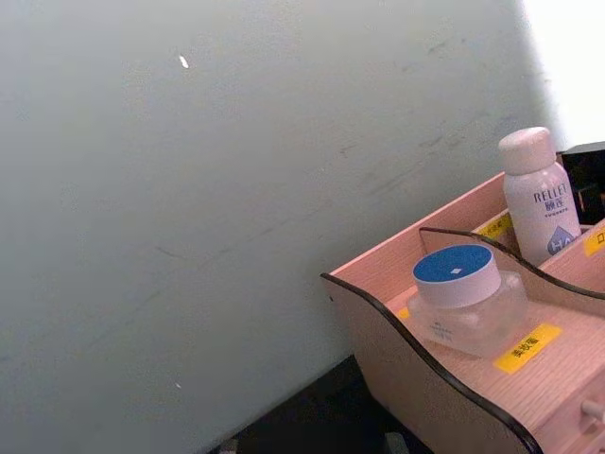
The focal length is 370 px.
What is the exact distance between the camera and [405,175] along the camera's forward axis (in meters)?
0.45

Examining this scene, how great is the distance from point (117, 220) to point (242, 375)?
211 mm

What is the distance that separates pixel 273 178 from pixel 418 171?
18.7 cm

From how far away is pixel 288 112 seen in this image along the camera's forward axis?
1.284 feet

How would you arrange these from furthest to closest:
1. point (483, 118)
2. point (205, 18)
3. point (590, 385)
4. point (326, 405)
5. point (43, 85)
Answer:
1. point (483, 118)
2. point (326, 405)
3. point (205, 18)
4. point (43, 85)
5. point (590, 385)

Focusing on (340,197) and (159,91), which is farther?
(340,197)

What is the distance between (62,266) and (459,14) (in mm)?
518

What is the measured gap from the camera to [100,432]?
36.7cm

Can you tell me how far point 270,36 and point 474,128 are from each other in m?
0.29

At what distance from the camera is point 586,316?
0.28 m

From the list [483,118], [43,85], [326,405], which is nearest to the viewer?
[43,85]

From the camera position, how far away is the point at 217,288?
0.38 m

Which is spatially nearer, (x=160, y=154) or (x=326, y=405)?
(x=160, y=154)

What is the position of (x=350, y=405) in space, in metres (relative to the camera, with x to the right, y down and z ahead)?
(0.048, 0.193, 0.389)

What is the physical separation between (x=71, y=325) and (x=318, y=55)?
361mm

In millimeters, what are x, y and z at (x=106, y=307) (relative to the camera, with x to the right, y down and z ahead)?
(-186, 81, 349)

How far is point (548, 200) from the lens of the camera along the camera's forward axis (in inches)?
12.01

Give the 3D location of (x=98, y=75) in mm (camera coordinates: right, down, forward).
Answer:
(-181, -129, 325)

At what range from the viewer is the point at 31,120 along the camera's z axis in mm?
310

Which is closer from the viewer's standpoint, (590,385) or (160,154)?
(590,385)

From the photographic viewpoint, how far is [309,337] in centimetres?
43.2

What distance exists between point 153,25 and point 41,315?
28.1cm

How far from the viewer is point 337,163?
41.8cm
